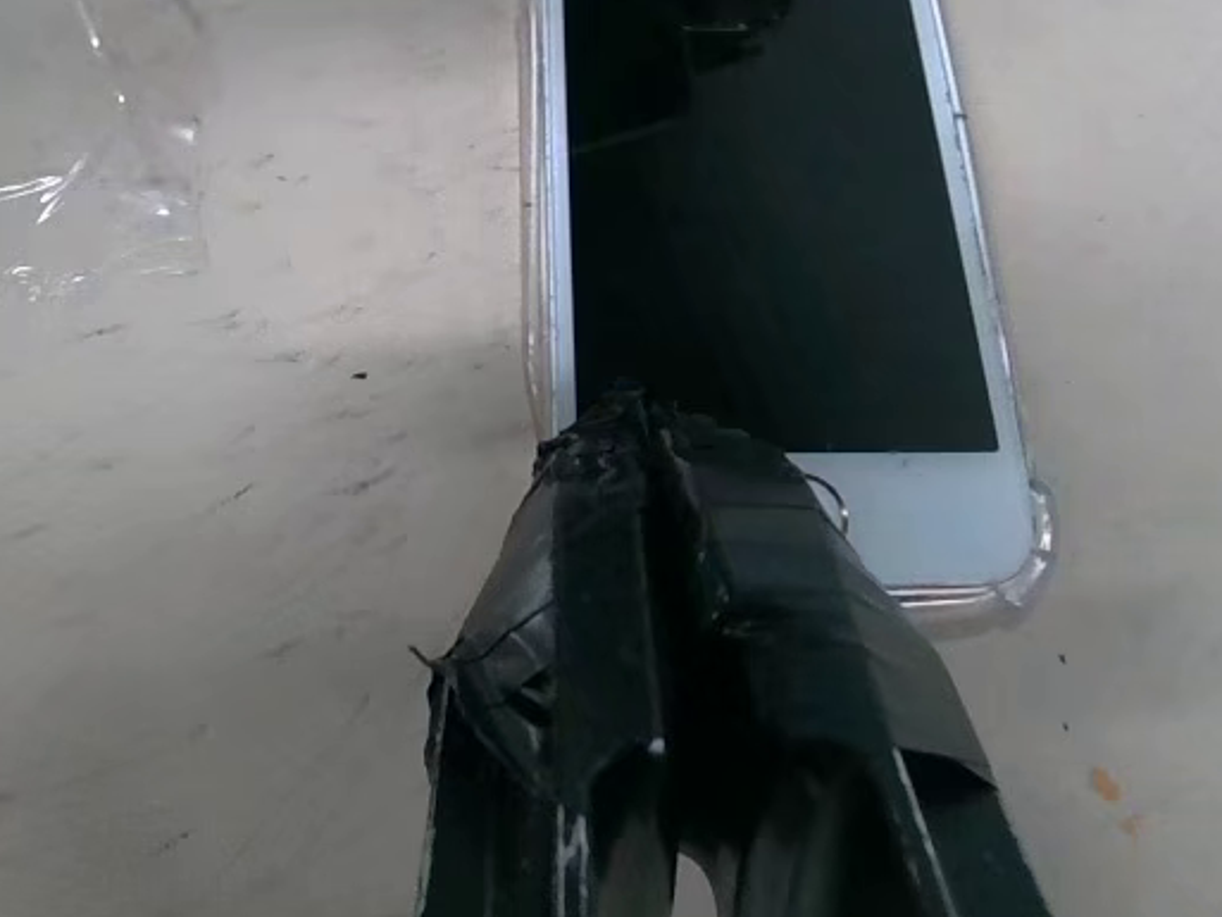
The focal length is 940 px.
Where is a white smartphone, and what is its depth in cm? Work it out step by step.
Pixel: (763, 227)
Edge pixels: (543, 251), (970, 164)
Size in the image = √((970 - 543)² + (251 - 164)²) = 436 px
Real size ≈ 6.2 cm
Distance from the camera = focal length × real size / size in the image = 940 × 6.2 / 436 = 13.4 cm
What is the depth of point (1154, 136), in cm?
13.6
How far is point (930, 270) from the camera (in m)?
0.13
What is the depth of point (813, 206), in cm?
12.7
